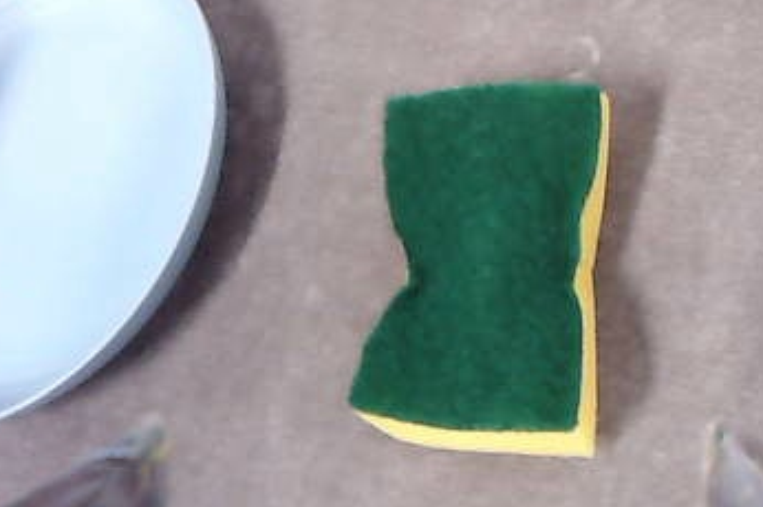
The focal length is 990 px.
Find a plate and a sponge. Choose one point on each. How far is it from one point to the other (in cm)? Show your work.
Plate: at (16, 173), depth ≈ 40.0 cm
Sponge: at (484, 272), depth ≈ 27.2 cm
Gap across the image ≈ 18.6 cm
Depth gap = 40.0 - 27.2 = 12.8 cm
Total distance = sqrt(gap across the image^2 + depth gap^2) = sqrt(18.6^2 + 12.8^2) = 22.6 cm
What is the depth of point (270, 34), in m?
0.37
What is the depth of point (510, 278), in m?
0.27
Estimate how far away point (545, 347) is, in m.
0.26
